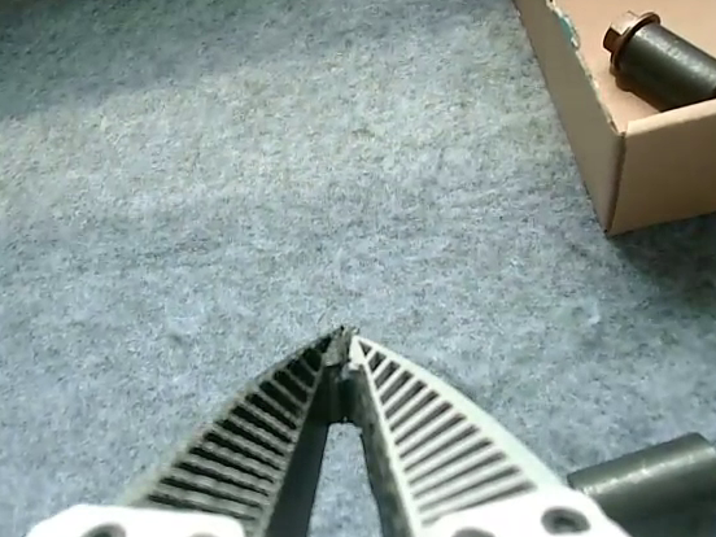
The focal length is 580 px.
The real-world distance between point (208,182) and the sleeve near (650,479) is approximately 19.4cm.
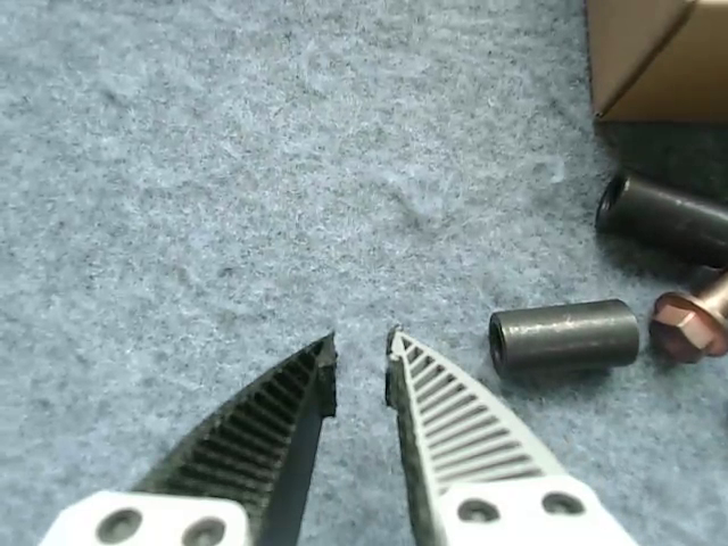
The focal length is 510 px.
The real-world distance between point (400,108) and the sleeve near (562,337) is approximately 8.5cm.
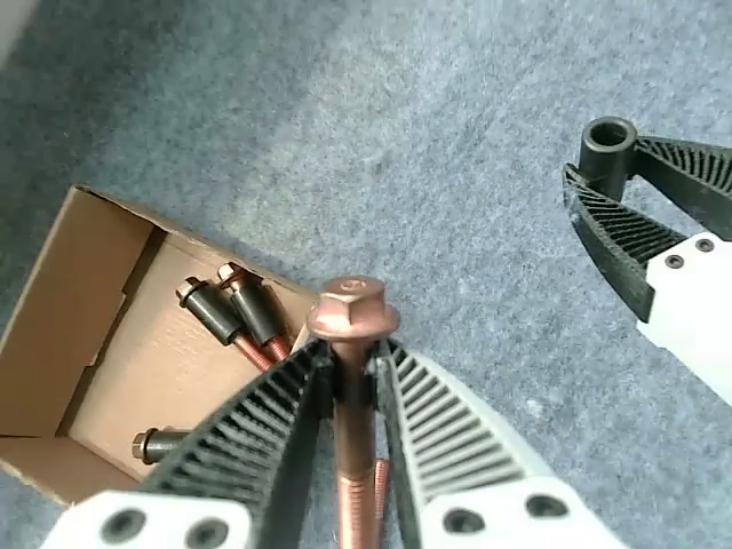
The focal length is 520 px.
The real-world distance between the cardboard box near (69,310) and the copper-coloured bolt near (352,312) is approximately 25.3cm.
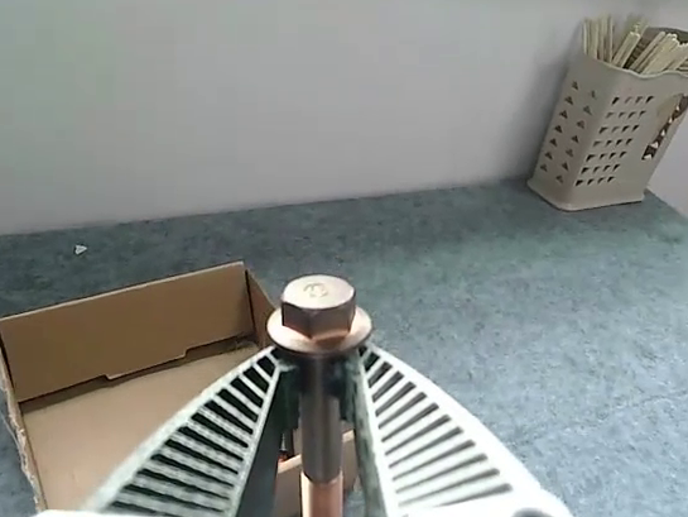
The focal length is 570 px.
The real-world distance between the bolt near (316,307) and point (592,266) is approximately 51.5cm.
